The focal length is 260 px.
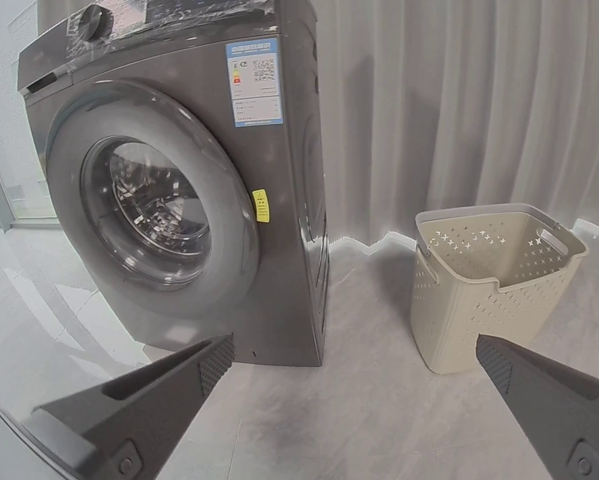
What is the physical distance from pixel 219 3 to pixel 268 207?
0.930 ft

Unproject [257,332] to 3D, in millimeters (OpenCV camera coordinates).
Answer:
(-97, 209, 589)

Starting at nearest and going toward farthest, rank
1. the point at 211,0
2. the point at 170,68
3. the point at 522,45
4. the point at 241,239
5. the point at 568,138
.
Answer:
1. the point at 211,0
2. the point at 170,68
3. the point at 241,239
4. the point at 522,45
5. the point at 568,138

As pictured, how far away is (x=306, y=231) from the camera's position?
0.45m

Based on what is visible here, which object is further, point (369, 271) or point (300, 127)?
point (369, 271)

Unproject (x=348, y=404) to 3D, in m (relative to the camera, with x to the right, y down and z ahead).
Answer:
(0.101, 0.394, 0.568)

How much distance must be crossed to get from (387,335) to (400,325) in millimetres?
54

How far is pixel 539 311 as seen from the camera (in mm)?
439

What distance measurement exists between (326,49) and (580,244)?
2.880ft

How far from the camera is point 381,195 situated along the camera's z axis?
3.103 ft

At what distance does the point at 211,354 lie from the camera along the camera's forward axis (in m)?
0.10

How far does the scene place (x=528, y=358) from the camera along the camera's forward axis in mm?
64

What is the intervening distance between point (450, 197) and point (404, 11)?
689 millimetres

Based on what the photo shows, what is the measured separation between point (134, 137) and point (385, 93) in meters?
0.72

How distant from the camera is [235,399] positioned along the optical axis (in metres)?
0.62

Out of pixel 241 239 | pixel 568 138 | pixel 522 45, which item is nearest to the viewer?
pixel 241 239

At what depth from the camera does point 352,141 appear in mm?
835

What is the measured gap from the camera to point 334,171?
912 millimetres

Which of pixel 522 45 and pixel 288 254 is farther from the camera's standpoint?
pixel 522 45

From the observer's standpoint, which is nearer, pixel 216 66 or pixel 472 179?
pixel 216 66

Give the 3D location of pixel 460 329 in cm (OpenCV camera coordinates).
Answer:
(31.4, 18.9, 45.5)

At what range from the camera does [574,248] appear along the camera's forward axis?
39.6cm

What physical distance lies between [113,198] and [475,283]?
73.3 cm
